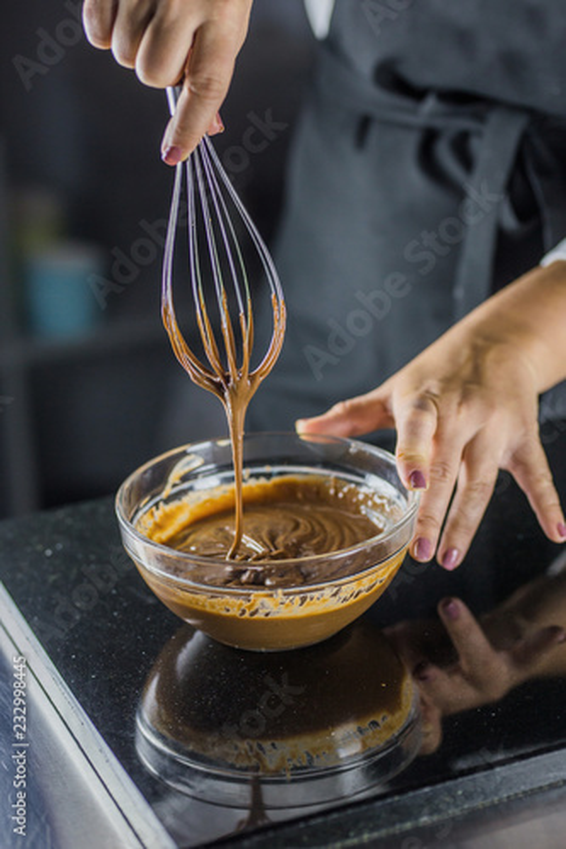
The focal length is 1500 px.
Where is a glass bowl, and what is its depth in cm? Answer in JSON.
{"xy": [276, 583], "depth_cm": 83.3}
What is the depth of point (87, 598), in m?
0.949
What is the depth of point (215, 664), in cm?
87.6
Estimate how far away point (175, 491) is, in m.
0.981
